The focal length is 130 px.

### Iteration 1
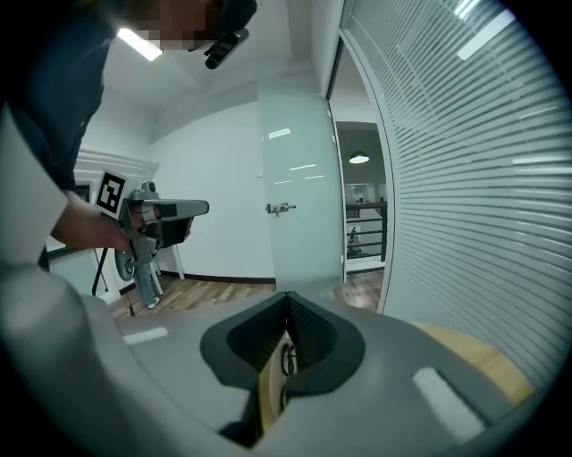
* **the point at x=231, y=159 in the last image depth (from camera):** 1.54 m

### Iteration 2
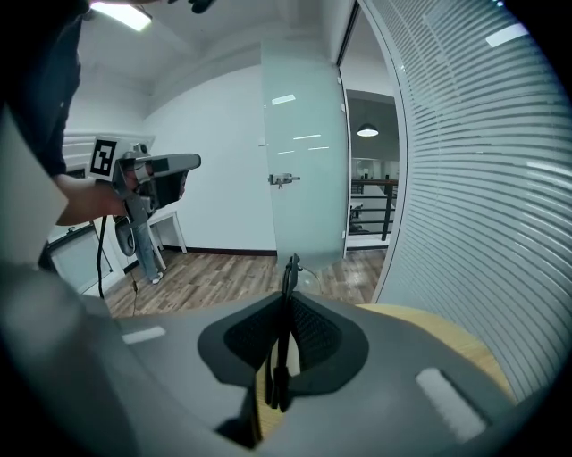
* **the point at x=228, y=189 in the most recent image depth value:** 1.57 m
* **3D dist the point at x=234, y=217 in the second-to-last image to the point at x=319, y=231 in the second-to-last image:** 1.06 m
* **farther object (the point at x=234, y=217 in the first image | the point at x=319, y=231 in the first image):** The point at x=234, y=217 in the first image
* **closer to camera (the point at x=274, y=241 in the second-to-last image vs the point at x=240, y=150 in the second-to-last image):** The point at x=274, y=241 in the second-to-last image
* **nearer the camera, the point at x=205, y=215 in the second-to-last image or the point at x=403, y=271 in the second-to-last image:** The point at x=403, y=271 in the second-to-last image
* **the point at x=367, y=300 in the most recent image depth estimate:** 1.03 m
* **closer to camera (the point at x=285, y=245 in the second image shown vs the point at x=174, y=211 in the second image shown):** The point at x=285, y=245 in the second image shown
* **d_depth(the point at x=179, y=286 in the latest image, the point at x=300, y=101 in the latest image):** 0.39 m
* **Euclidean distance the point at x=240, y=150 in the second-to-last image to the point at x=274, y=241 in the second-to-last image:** 1.27 m
